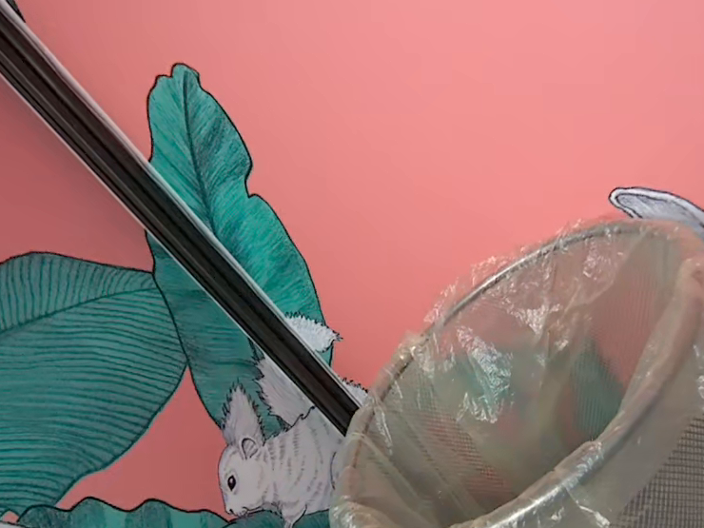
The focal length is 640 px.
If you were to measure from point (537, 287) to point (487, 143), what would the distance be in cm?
11.3

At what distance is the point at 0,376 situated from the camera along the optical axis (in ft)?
2.13

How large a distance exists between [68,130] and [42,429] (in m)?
0.28

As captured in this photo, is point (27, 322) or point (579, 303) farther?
point (27, 322)

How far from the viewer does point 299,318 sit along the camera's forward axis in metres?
0.79

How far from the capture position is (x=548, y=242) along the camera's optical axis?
47.5cm

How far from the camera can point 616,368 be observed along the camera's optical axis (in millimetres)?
467

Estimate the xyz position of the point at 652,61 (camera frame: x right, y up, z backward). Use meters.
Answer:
(0.194, 0.120, -0.411)

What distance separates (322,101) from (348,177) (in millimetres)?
66

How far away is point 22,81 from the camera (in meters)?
0.74

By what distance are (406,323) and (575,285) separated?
9.99 inches

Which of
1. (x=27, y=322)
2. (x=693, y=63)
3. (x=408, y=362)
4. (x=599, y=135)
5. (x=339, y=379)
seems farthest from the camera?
(x=339, y=379)

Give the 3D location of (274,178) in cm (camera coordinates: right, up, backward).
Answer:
(-6.8, 7.1, -67.7)

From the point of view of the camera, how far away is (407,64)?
521 mm

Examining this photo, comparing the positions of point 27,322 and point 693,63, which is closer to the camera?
point 693,63

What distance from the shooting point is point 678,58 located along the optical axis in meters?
0.40

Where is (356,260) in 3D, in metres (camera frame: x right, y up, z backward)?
(0.010, -0.001, -0.677)

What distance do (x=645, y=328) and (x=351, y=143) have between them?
297 millimetres

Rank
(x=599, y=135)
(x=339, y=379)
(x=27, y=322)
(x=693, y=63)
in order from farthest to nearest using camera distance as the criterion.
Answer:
1. (x=339, y=379)
2. (x=27, y=322)
3. (x=599, y=135)
4. (x=693, y=63)

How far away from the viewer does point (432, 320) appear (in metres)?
0.51

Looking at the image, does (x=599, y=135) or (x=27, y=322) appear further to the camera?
(x=27, y=322)

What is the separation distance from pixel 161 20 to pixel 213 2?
6.8 cm

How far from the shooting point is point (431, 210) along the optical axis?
0.58m
